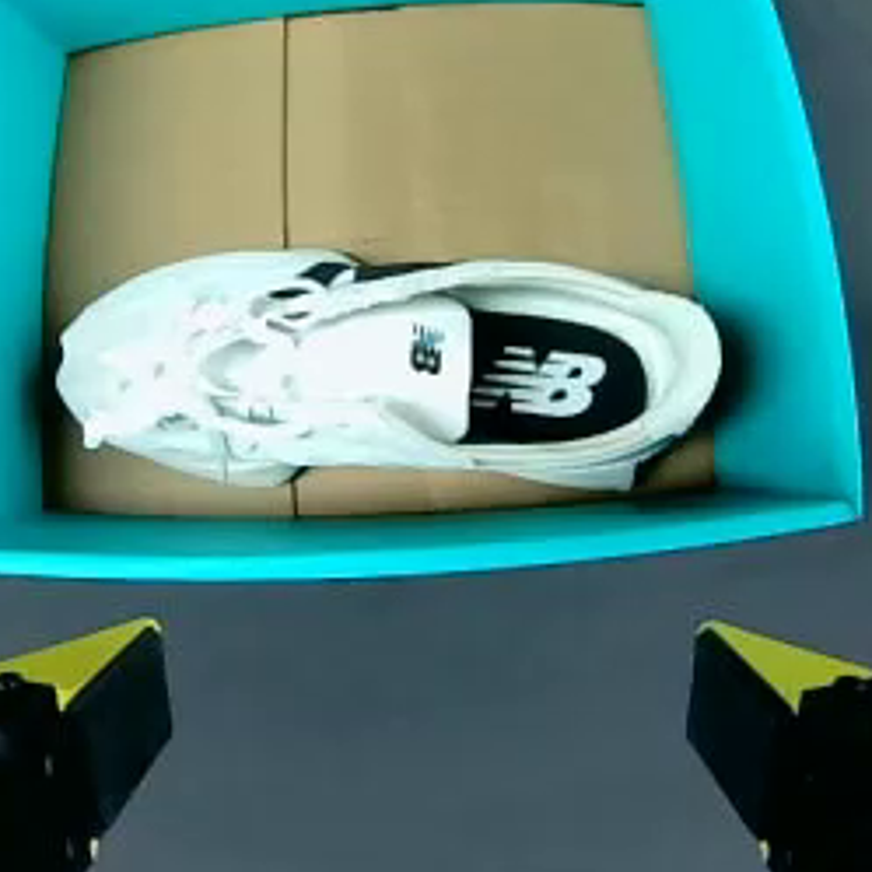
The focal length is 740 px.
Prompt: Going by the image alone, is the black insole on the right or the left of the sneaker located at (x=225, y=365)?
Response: Right

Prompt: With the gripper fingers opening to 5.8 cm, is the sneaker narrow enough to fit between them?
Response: Nope

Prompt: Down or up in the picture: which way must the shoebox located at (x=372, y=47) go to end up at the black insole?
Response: Down

